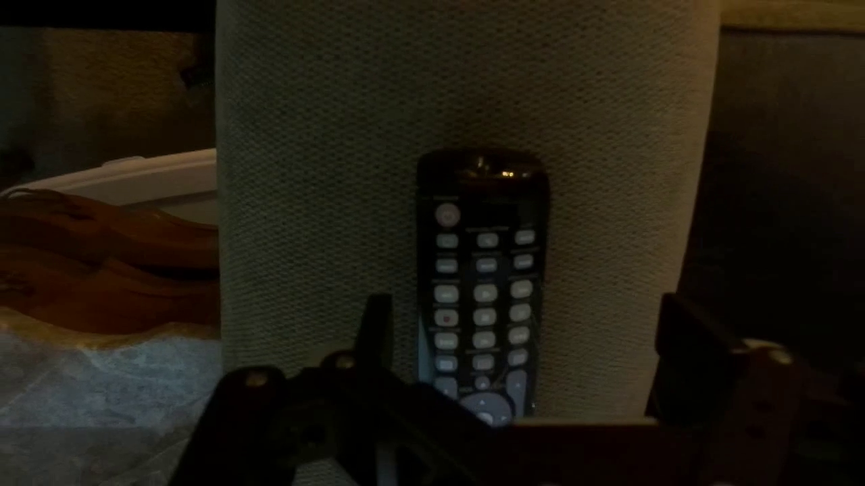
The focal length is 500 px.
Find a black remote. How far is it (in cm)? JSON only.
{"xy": [482, 186], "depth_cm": 17.9}
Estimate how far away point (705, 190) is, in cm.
39.7
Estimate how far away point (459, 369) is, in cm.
20.2
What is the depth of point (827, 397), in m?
0.11
